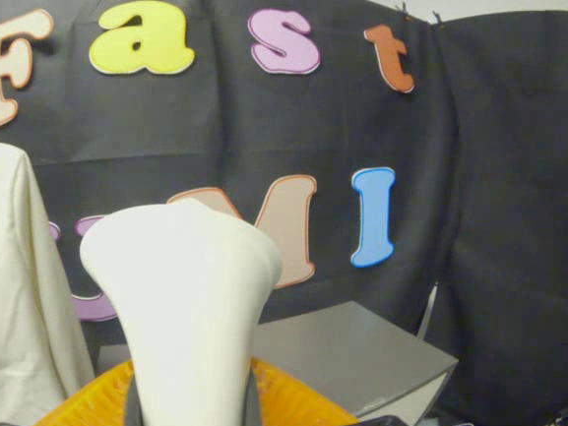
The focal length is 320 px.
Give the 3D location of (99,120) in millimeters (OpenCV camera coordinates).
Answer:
(-305, -189, 456)

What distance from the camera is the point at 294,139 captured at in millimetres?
617

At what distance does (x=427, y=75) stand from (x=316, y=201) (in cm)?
58.1

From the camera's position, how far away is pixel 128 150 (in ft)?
1.59

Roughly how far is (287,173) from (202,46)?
13.02 inches

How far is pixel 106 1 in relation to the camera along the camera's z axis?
41.2 centimetres

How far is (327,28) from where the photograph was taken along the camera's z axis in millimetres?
623

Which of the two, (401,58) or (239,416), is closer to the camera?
(239,416)

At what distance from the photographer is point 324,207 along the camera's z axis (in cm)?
66.7

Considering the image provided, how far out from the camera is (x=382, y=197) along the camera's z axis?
2.412 feet

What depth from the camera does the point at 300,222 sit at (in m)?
0.65

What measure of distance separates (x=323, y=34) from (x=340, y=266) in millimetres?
607

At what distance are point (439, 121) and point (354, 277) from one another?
544mm

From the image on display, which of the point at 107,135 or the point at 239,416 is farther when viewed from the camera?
the point at 107,135

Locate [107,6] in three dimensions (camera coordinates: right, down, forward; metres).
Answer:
(-0.300, -0.475, 0.415)

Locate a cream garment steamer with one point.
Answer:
[189, 321]

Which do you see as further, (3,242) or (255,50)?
(255,50)

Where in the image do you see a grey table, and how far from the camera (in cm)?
[348, 355], 42.9 cm

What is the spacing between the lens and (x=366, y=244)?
0.74 meters
